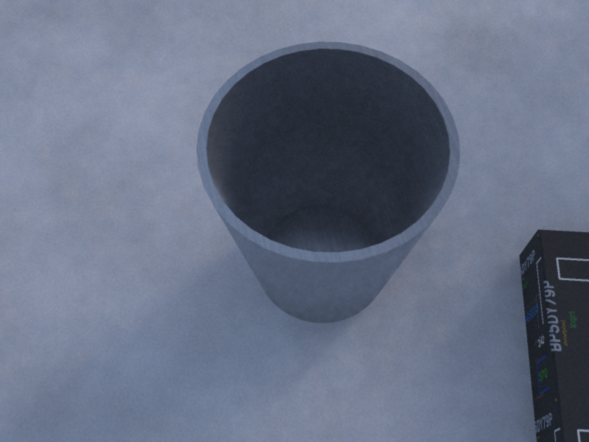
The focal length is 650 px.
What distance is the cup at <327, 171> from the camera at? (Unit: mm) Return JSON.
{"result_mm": 264}
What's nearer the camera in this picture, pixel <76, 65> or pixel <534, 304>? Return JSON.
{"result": "pixel <534, 304>"}
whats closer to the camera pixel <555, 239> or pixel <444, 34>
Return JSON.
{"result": "pixel <555, 239>"}
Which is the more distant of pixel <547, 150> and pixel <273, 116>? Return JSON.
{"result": "pixel <547, 150>"}
